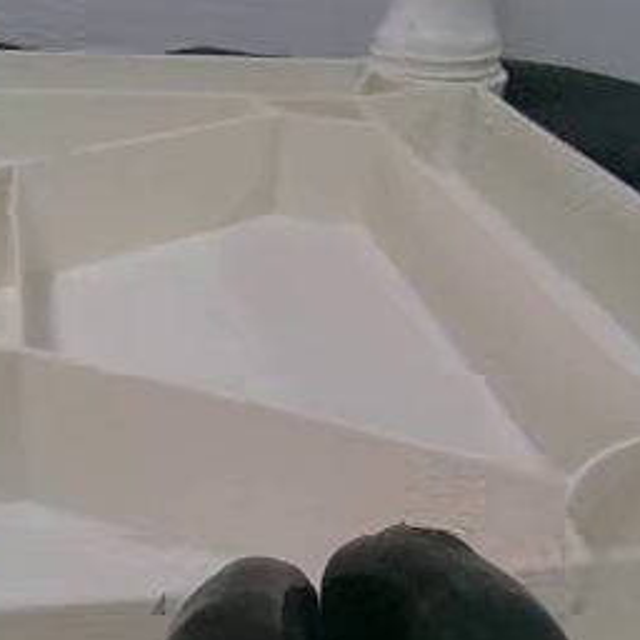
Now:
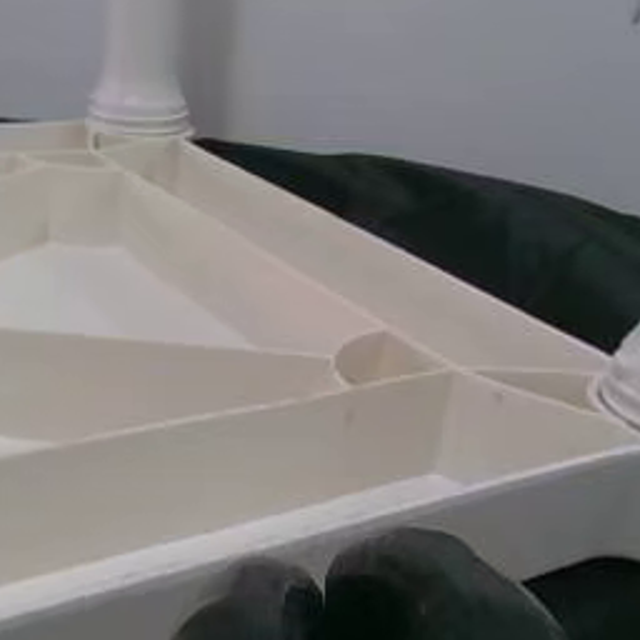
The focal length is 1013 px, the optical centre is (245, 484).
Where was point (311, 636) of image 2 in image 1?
on the gripper
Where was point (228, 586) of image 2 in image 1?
on the gripper
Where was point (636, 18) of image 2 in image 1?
out of view
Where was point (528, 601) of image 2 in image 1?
on the gripper
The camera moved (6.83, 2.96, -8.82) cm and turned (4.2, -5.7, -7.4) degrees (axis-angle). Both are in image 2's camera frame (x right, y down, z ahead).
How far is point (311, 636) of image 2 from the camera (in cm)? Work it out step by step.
Match in image 1: it moves with the camera, so can't triangulate
Estimated depth ~ 9.1 cm
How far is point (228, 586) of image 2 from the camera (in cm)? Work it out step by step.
Match in image 1: it moves with the camera, so can't triangulate
Estimated depth ~ 9.0 cm
